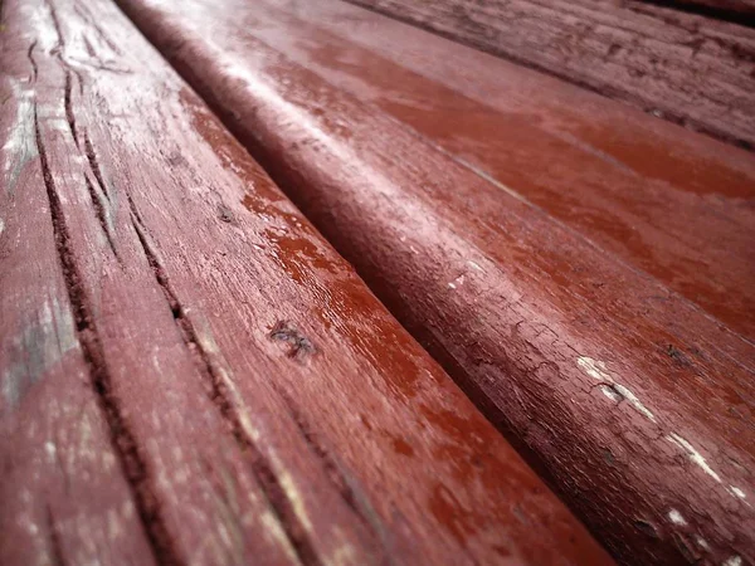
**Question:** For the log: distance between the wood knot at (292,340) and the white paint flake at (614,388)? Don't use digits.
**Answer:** Six centimetres

